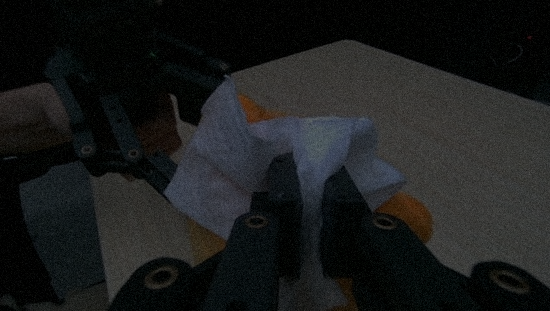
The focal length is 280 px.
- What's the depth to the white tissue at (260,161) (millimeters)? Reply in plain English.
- 98 mm or so.
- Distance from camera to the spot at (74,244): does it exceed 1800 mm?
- No
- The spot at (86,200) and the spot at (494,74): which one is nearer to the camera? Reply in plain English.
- The spot at (86,200), it seems.
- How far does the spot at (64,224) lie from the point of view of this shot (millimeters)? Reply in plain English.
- Somewhere near 1156 mm.
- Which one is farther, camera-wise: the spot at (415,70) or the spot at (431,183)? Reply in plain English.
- The spot at (415,70) is deeper.
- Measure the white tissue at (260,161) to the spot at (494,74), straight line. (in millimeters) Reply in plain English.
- About 1902 mm apart.
